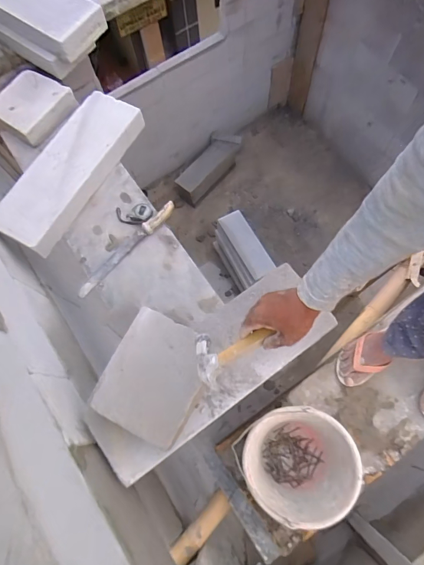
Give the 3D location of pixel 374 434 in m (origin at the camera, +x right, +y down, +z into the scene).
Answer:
(0.430, 0.405, 0.872)

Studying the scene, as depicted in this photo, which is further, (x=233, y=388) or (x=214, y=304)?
(x=214, y=304)

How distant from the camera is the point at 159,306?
3.586 ft

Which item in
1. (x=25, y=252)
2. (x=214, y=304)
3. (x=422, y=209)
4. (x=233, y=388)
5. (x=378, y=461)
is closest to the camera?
(x=422, y=209)

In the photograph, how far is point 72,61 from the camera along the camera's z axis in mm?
1328

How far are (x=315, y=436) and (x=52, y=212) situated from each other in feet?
3.46

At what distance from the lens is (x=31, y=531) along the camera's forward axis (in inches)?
17.29

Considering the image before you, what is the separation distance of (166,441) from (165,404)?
2.83 inches

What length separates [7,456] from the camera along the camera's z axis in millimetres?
497

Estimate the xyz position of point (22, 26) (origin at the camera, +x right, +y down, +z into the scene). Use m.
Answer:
(-0.682, -0.913, 1.346)

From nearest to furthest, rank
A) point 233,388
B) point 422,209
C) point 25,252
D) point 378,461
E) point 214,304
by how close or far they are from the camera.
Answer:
point 422,209 → point 233,388 → point 378,461 → point 214,304 → point 25,252

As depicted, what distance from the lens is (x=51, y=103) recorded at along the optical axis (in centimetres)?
134.5

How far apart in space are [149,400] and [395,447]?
2.161 feet

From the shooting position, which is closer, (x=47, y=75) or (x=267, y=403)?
(x=267, y=403)

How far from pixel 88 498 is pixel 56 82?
1406 mm

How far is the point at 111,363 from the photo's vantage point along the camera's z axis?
0.72 metres

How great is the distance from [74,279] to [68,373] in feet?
2.08

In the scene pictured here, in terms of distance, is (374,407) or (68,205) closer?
(374,407)

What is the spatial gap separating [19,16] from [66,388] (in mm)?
1341

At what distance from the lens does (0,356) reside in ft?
2.21

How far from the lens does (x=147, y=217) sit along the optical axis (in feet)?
3.89

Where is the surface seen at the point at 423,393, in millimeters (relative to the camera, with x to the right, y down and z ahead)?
(562, 297, 880)

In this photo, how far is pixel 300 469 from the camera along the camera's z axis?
844 mm
